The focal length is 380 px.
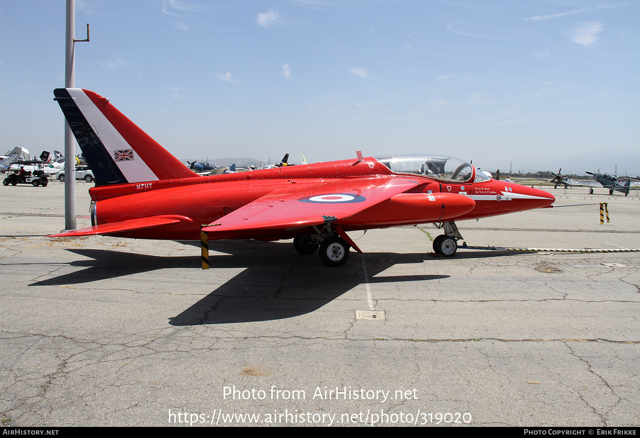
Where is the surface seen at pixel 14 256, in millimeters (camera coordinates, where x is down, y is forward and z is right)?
(933, 9391, -7546)

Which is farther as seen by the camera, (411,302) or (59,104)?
(59,104)

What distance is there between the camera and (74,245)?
37.0 feet

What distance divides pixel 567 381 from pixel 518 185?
862 centimetres

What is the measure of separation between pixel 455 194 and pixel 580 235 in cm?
857

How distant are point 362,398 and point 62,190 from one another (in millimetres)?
34614

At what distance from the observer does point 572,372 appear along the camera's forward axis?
434 cm

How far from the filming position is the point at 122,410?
3545mm

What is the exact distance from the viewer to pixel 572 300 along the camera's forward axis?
22.3ft

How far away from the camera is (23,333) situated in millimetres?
5211

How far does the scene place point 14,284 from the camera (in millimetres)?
7297

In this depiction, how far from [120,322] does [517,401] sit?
528 centimetres

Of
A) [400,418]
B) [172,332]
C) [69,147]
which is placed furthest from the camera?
[69,147]

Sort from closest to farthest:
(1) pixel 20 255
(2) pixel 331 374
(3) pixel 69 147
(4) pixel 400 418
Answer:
(4) pixel 400 418 → (2) pixel 331 374 → (1) pixel 20 255 → (3) pixel 69 147

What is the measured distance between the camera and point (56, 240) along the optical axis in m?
11.7

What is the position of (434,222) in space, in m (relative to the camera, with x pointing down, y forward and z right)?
(0.09, 9.52, 2.88)

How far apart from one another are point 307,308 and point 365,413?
289 centimetres

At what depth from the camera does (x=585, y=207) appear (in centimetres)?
2631

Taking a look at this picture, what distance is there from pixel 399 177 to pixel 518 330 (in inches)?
220

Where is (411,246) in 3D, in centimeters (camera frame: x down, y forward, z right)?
(86, 1192, 287)

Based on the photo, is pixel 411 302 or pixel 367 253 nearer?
pixel 411 302

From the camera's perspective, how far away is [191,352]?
15.6 ft
